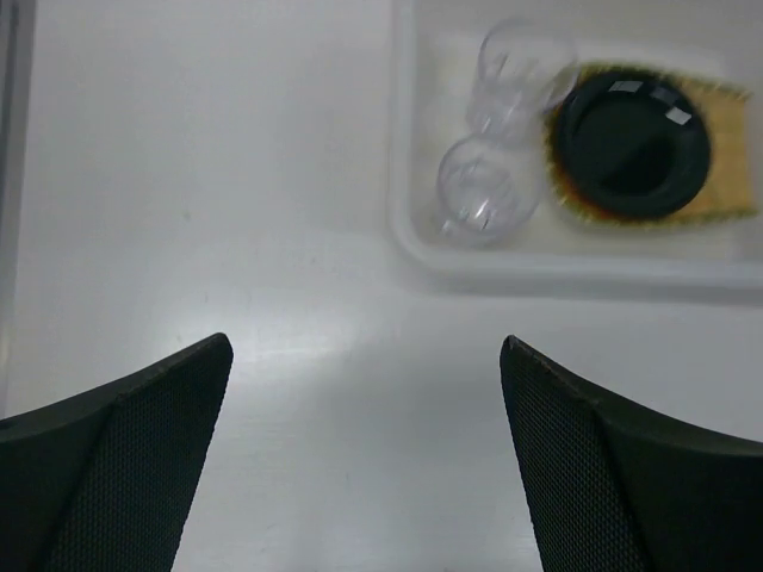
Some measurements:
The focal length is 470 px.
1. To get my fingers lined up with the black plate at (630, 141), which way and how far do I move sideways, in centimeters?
24.2 to the right
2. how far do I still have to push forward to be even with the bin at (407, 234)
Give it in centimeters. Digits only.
16.2
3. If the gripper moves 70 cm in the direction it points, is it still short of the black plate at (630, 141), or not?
No
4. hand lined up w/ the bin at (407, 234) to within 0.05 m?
No
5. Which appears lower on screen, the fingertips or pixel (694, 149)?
The fingertips
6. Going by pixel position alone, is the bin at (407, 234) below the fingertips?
No
